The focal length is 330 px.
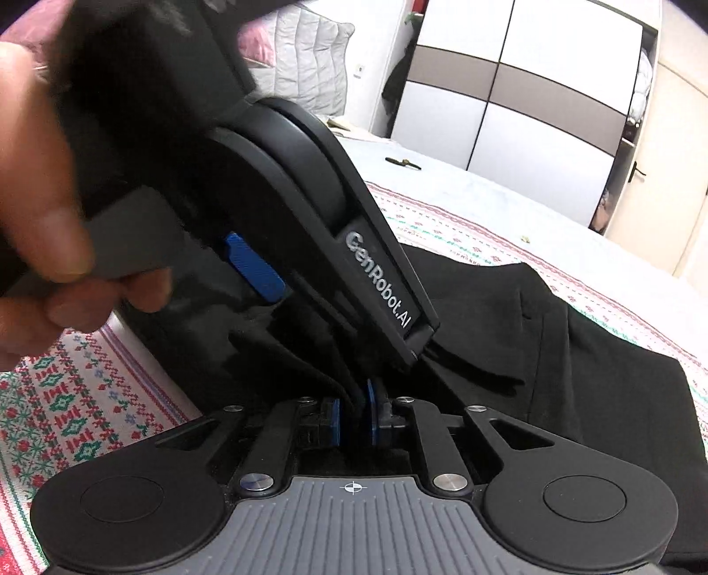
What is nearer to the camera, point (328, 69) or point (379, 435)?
point (379, 435)

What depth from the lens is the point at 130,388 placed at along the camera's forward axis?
12.8cm

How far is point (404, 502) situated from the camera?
5.1 centimetres

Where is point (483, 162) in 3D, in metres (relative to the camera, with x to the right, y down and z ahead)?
(0.758, -0.856, 1.736)

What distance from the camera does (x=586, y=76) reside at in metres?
1.17

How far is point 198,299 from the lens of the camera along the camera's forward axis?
0.18m

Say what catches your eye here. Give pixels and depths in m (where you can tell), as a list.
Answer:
- pants [575, 354]
- quilted grey cushion [305, 58]: 1.193 m
- door [654, 176]
- bedspread [66, 406]

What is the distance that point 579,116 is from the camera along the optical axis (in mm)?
1304

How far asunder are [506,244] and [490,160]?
1.57 meters

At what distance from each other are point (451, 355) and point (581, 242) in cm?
74.6

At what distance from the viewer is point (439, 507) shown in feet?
0.16

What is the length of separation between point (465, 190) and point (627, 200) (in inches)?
68.42

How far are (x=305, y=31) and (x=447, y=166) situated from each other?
934 millimetres

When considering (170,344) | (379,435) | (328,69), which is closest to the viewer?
(379,435)

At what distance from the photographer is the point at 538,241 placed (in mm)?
537

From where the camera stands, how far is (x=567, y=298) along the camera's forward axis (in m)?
0.34

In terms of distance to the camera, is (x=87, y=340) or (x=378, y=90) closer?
(x=87, y=340)

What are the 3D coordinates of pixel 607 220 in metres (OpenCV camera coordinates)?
(1.436, -0.492, 1.445)
